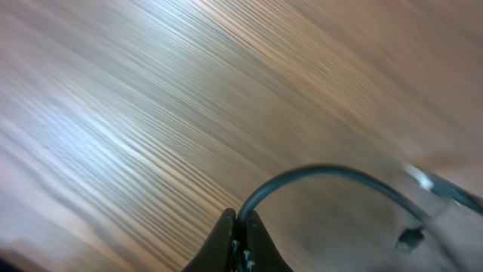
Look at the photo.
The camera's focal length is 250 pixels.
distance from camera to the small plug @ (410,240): 24cm.
